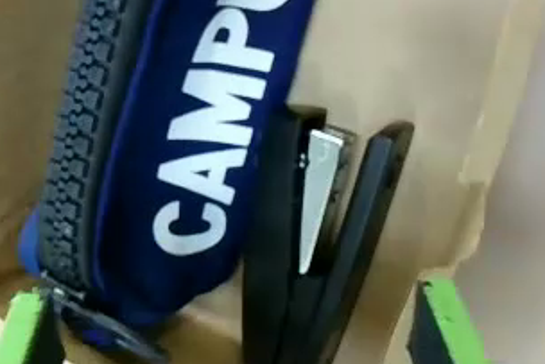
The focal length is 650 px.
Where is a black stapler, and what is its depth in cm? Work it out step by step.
Position in the image: (307, 273)
Opposite edges: (250, 234), (367, 266)
Size in pixels = sqrt((367 - 250)^2 + (266 - 234)^2) = 121 px
True size ≈ 4.8 cm
Depth = focal length * true size / size in pixels = 650 * 4.8 / 121 = 25.8 cm
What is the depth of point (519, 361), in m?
0.242
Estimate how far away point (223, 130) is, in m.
0.239
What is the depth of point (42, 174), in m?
0.303
